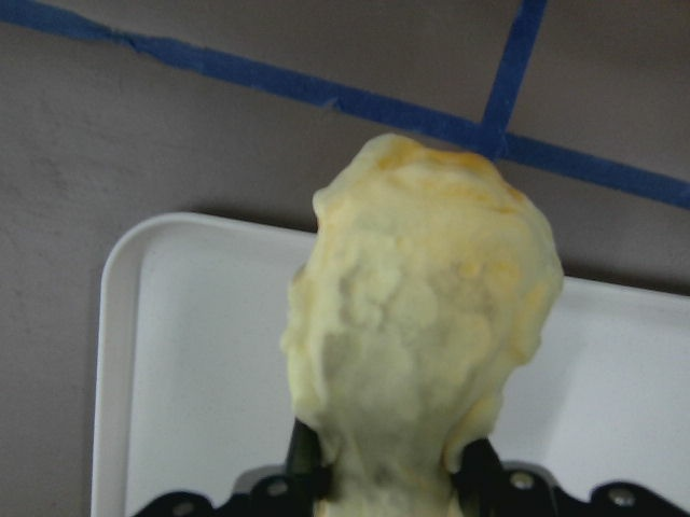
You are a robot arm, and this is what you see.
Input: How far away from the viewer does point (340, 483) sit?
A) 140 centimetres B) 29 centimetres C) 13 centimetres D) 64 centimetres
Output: C) 13 centimetres
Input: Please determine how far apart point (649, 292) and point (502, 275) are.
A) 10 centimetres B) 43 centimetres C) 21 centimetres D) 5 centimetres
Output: A) 10 centimetres
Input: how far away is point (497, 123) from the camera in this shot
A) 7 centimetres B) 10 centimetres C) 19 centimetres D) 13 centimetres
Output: C) 19 centimetres
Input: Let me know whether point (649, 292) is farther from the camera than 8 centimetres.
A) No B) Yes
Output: B) Yes
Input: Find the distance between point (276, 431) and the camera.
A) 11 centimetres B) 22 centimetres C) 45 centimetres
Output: B) 22 centimetres
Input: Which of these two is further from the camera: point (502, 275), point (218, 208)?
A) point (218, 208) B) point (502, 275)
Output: A) point (218, 208)
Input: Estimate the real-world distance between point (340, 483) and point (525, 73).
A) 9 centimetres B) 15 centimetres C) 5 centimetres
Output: B) 15 centimetres
